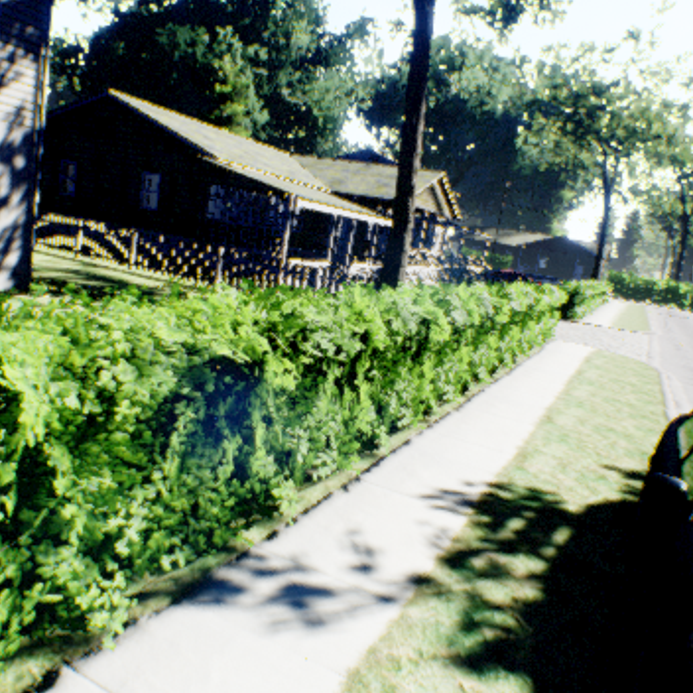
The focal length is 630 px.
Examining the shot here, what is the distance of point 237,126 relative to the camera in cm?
6205

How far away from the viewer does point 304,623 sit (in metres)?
3.87

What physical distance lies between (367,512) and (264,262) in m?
14.4

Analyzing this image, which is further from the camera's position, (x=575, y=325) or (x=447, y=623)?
(x=575, y=325)

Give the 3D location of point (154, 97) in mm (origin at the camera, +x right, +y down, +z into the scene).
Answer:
(-19566, -25431, 63849)

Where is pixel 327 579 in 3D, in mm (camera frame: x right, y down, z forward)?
(-132, 1611, 4385)

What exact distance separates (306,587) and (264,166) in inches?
1086

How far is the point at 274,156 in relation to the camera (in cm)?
3595

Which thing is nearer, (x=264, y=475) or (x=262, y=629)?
(x=262, y=629)

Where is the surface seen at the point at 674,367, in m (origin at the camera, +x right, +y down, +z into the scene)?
(10.19, 0.62, 19.62)

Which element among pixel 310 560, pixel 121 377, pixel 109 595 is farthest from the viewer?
pixel 310 560

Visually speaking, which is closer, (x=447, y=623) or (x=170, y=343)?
(x=170, y=343)

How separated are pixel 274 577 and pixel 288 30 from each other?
70593mm

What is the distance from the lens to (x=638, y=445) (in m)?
9.27

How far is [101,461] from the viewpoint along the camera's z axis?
317cm

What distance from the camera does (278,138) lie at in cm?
7411

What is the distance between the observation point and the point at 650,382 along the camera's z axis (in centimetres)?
1526

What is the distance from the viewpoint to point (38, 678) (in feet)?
10.1

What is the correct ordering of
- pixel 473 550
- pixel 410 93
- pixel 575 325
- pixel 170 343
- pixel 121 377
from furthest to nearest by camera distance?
pixel 575 325, pixel 410 93, pixel 473 550, pixel 170 343, pixel 121 377

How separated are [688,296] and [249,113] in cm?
5352

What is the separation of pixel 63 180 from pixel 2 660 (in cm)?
3318

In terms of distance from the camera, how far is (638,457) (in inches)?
341

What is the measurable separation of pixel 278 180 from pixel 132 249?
10.4 metres
